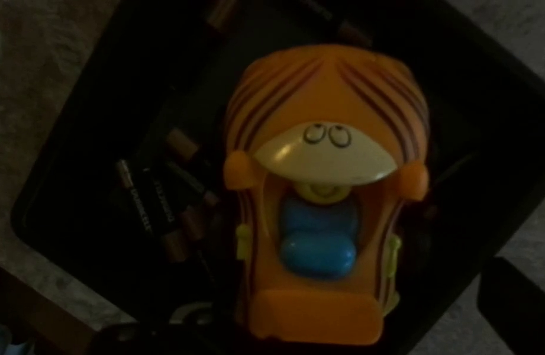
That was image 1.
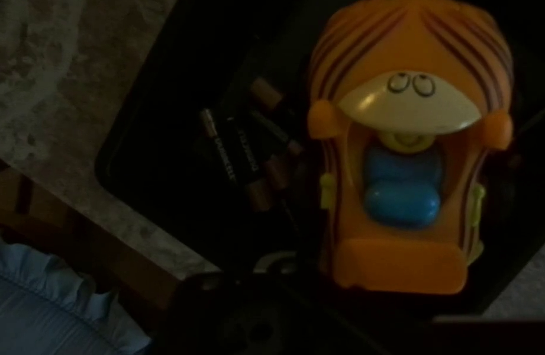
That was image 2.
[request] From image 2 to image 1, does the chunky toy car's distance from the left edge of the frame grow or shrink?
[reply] Shrink.
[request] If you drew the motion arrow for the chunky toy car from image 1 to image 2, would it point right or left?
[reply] Right.
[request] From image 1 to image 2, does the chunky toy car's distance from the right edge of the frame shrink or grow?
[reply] Shrink.
